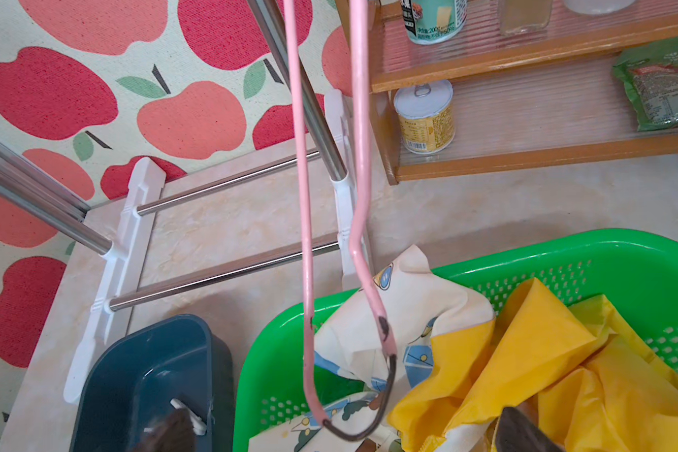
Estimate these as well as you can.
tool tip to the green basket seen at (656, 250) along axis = 15.6 centimeters
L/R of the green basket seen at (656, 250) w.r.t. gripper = right
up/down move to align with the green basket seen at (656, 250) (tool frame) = 3.8 centimeters down
